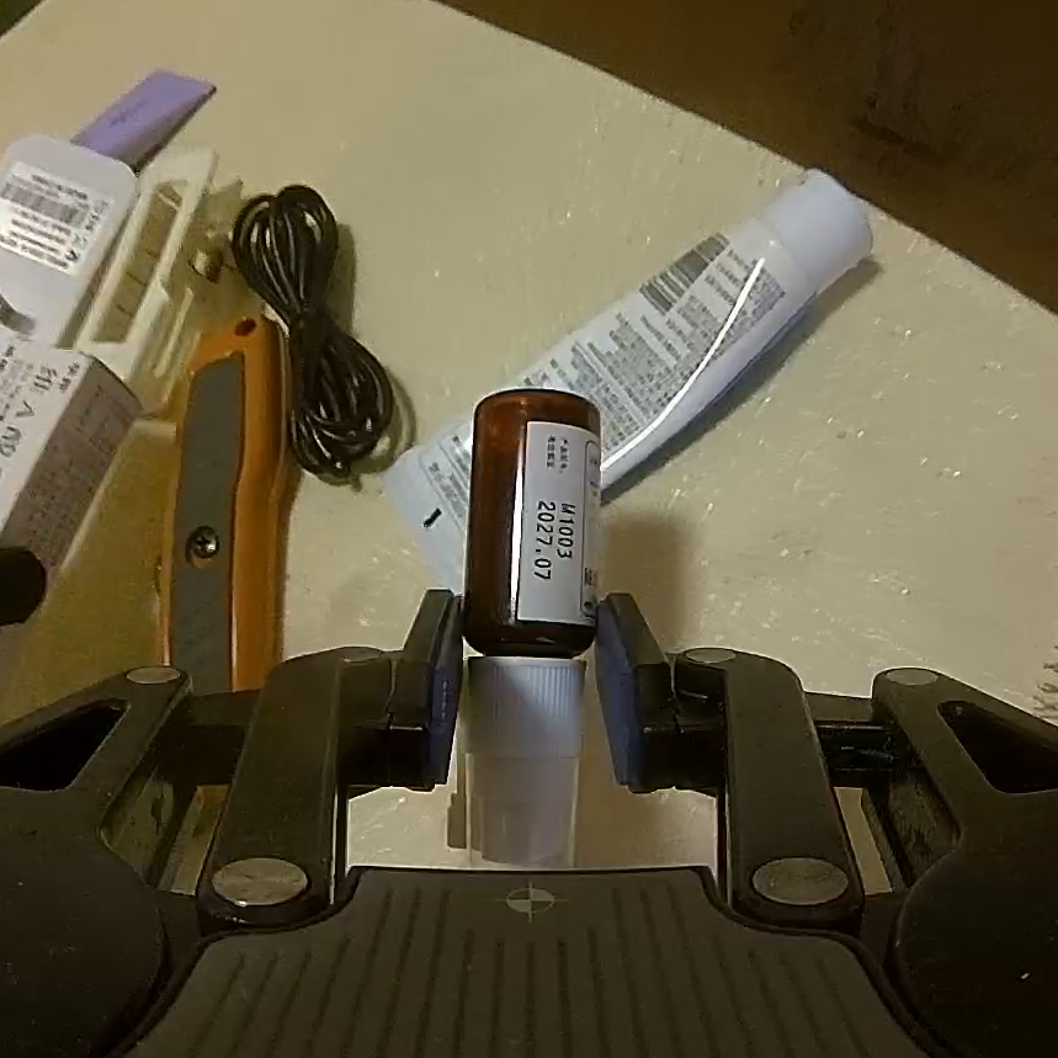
(1) With two side-by-side cameras at this spot, which would have the smaller pixel offset between views: the small dark bottle at (533, 463) or the white tube at (657, 362)?
Solution: the white tube
(2) With depth measured from the camera, does `depth(the white tube at (657, 362)) > depth(the small dark bottle at (533, 463))` hold?
Solution: yes
